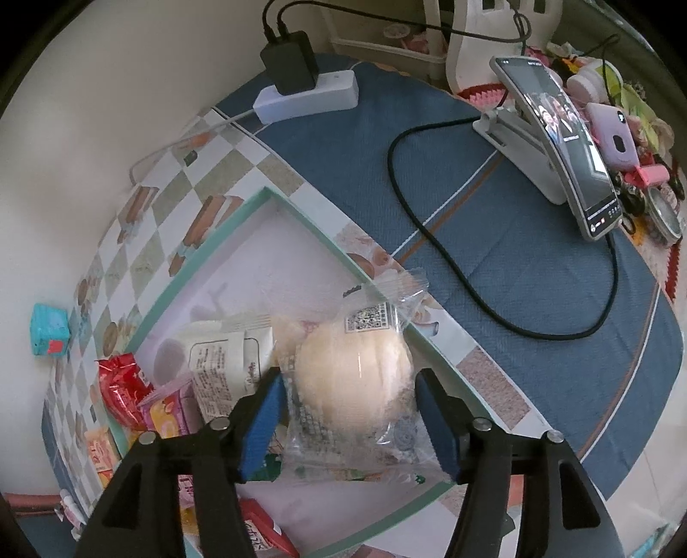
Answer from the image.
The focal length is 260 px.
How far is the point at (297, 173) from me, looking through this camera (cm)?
21.4 centimeters
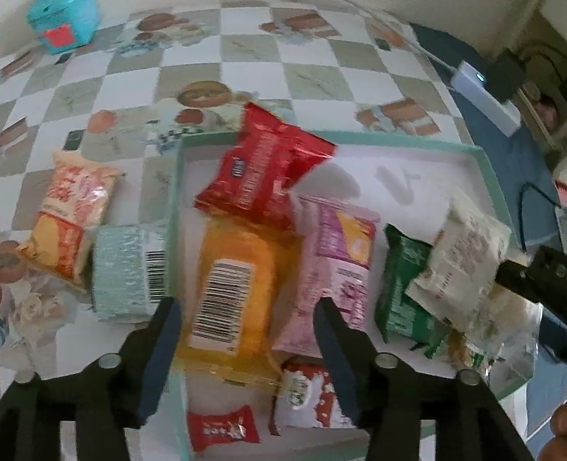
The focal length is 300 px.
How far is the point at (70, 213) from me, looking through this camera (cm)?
16.7 centimeters
